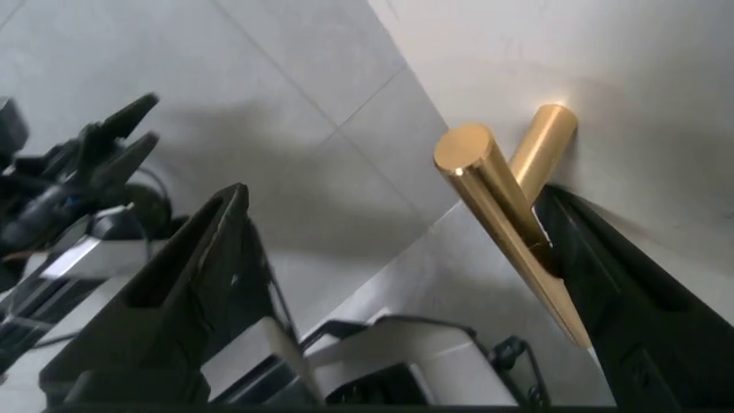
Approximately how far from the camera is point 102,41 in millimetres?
455

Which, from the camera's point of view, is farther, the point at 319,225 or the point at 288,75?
the point at 319,225

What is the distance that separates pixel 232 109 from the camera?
1.840 ft

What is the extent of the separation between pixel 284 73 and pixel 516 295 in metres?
0.58

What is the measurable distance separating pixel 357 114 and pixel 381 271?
431 millimetres

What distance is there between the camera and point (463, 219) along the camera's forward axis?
87.4cm

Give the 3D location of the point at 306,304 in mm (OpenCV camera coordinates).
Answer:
(-139, 235, 900)

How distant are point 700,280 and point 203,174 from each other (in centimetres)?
65.0

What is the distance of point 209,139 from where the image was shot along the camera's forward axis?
1.893ft

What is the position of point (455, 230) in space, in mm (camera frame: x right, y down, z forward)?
(214, 54, 875)

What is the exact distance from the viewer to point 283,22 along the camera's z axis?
0.51 meters

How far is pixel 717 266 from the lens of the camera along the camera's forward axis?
12.50 inches

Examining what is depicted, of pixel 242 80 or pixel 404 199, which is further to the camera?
pixel 404 199

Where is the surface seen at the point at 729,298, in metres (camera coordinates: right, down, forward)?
(0.331, 0.083, 0.335)

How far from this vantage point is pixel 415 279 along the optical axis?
882 mm

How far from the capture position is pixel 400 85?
0.62m

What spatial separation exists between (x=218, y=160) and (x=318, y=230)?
25.0 centimetres

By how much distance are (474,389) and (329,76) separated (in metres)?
0.49

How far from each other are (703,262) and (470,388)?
12.08 inches

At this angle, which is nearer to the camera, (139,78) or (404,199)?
(139,78)

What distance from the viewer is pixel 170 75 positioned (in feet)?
1.65
